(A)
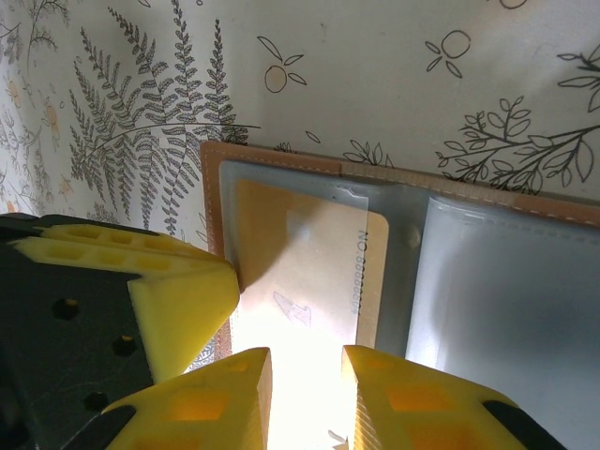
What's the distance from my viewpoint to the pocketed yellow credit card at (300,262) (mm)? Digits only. 111
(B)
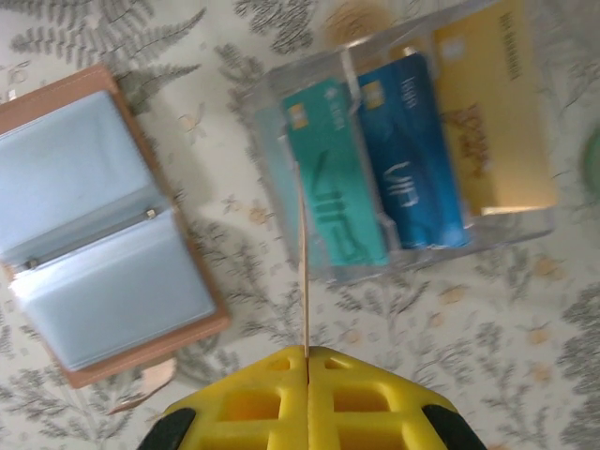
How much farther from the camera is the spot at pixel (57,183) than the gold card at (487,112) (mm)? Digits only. 35
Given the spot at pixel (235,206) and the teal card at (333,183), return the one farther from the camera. spot at pixel (235,206)
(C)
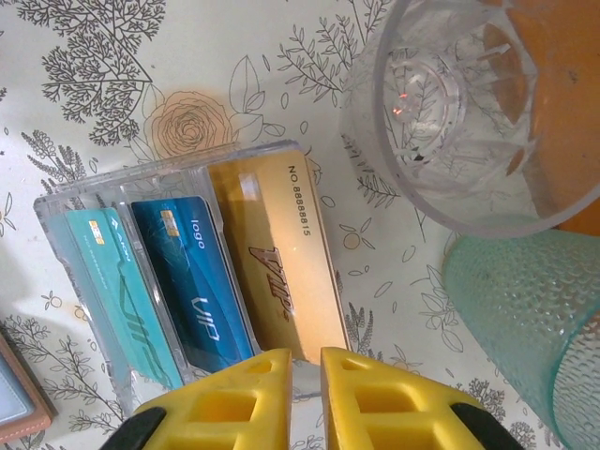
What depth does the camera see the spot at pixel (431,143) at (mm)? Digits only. 189
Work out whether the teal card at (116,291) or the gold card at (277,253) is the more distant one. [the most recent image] teal card
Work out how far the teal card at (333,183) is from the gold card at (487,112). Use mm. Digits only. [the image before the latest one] 74
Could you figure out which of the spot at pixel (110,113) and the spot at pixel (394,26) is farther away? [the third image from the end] spot at pixel (110,113)
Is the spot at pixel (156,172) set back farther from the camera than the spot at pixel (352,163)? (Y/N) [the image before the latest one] Y
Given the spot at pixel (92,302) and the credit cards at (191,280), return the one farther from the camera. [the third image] spot at pixel (92,302)
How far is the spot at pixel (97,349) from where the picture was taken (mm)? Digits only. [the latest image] 198
